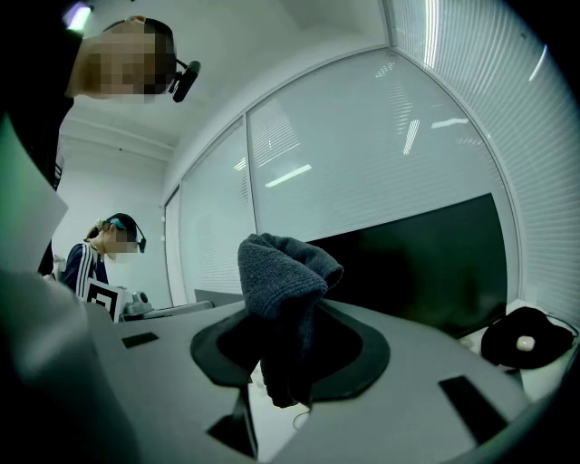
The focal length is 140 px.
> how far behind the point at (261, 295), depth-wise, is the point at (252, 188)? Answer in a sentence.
My estimate is 0.721m.
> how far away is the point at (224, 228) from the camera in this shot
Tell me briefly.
0.893m, roughly.
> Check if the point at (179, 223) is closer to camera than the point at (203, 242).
No
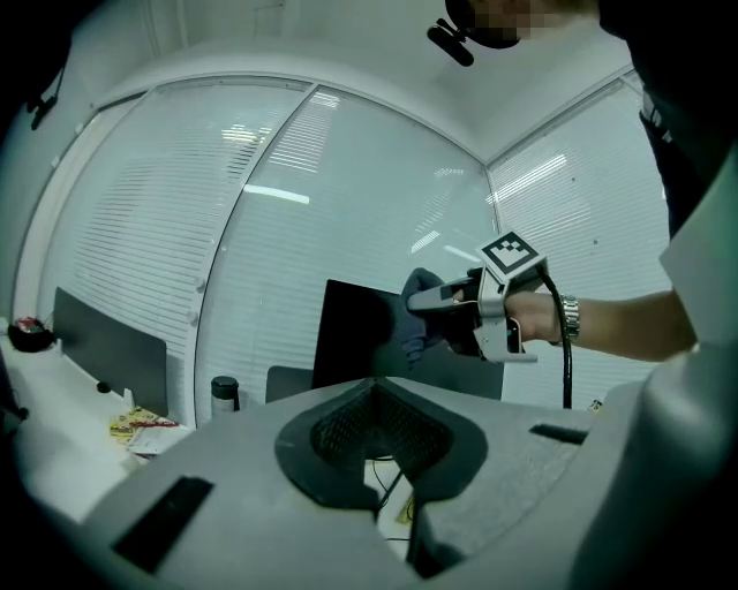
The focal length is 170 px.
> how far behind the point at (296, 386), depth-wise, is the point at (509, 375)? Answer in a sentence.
My estimate is 0.333m.
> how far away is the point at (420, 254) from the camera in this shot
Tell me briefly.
0.657m, roughly.
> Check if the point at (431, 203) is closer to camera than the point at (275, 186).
No
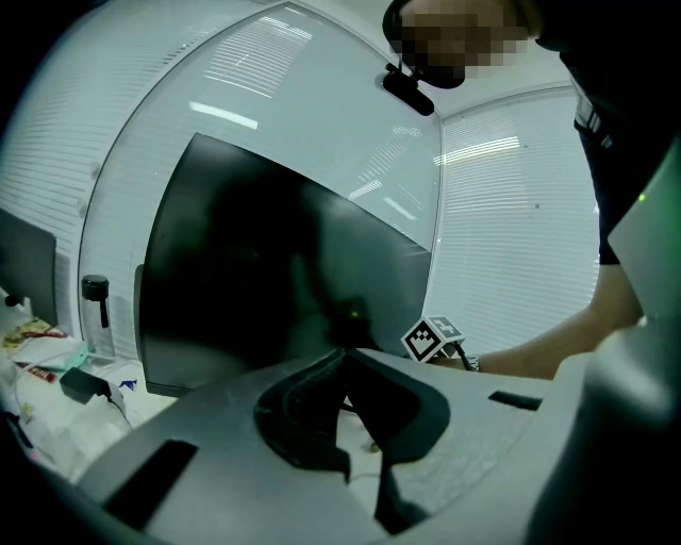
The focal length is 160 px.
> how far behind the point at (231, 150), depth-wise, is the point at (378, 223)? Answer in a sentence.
My estimate is 0.165m.
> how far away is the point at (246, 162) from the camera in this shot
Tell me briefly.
0.175m, roughly.
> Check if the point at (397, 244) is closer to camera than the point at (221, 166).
No
